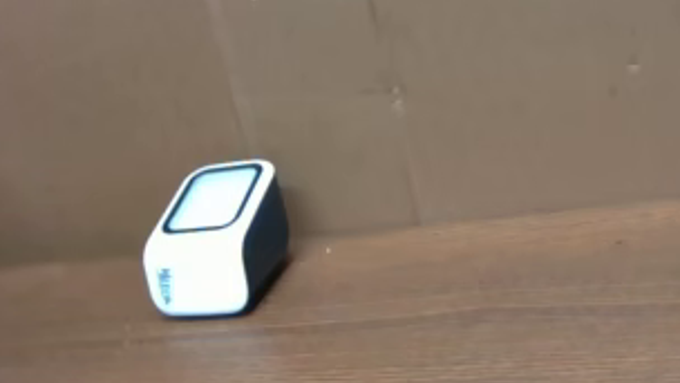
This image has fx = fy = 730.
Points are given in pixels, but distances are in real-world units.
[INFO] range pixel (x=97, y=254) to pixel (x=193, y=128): 7.8 inches.
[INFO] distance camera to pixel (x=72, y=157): 29.5 inches.
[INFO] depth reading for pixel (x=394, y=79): 24.3 inches.
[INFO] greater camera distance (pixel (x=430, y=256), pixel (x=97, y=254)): Pixel (x=97, y=254).
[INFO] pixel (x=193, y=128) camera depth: 27.4 inches.
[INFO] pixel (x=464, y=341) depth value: 18.2 inches.
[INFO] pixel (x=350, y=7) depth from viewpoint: 23.9 inches.
